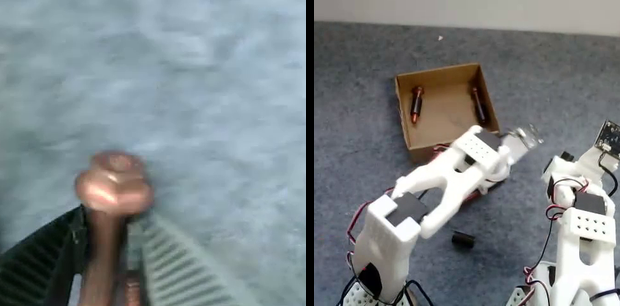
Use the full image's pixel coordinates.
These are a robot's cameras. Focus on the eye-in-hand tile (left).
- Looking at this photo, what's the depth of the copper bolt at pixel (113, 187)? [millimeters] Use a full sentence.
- The distance between the lens and the copper bolt at pixel (113, 187) is 103mm.
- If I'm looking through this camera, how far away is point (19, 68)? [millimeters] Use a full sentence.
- Point (19, 68) appears at a camera distance of 103mm.
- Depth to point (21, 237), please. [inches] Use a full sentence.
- In this image, the depth of point (21, 237) is roughly 4.8in.
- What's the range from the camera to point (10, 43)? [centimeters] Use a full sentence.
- The distance from the camera to point (10, 43) is 10.1cm.
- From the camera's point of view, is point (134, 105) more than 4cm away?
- yes
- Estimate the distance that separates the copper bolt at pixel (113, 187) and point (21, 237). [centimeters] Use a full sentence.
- The straight-line distance between the copper bolt at pixel (113, 187) and point (21, 237) is 3.9cm.
